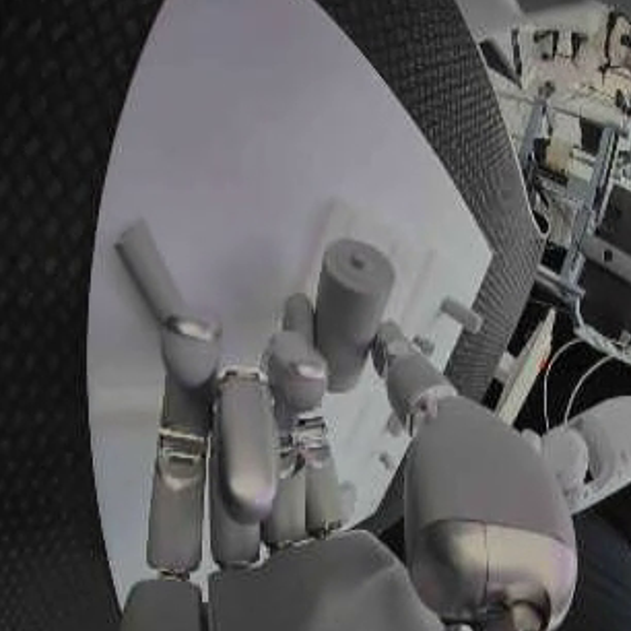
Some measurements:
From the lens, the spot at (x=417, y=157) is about 18.2 cm away.
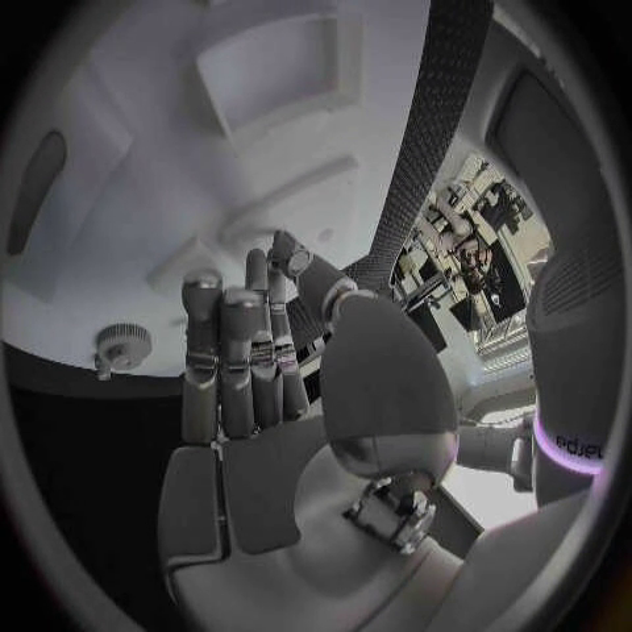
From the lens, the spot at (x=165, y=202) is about 7.1 cm away.
